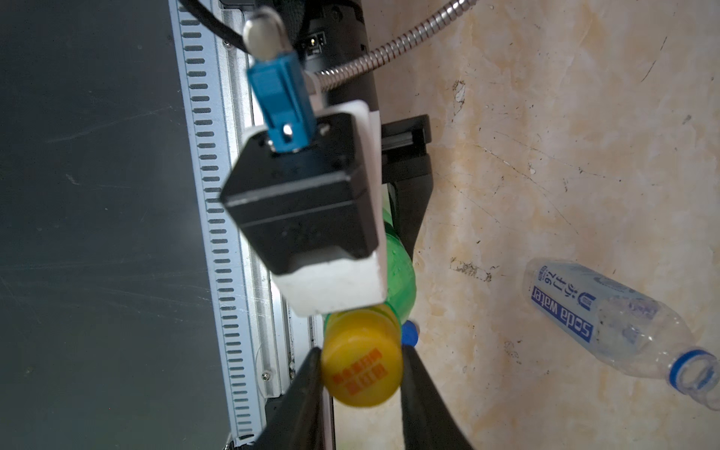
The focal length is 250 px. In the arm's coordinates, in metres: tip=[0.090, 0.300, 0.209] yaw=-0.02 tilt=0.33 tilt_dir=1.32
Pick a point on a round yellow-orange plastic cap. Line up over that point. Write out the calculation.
Round yellow-orange plastic cap: at (360, 360)
Spot straight below the gripper: (364, 365)
Gap right in the image ~ -0.002 m
Gap up in the image ~ 0.011 m
Image right, in the arm's axes = (cos(yaw), sin(yaw)) = (cos(-0.02), sin(-0.02)) = (1.000, -0.020)
Image up, in the arm's axes = (-sin(yaw), cos(yaw)) = (0.020, 1.000)
Move = gap right * image right + gap up * image up = -0.002 * (1.000, -0.020) + 0.011 * (0.020, 1.000) = (-0.002, 0.011) m
Target = tip + move = (0.090, 0.300) + (-0.002, 0.011) = (0.088, 0.311) m
Distance to move = sqrt((-0.002)**2 + 0.011**2) = 0.011 m
Lined up before moving (within 0.02 m)? 0.011 < 0.02, so yes
